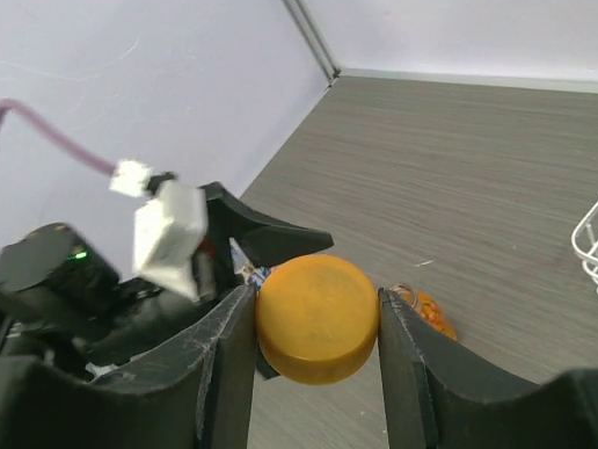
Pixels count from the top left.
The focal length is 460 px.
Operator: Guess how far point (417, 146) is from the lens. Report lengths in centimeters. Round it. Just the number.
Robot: 71
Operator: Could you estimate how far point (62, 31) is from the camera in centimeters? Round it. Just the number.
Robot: 70
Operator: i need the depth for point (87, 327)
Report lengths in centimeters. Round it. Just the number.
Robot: 32
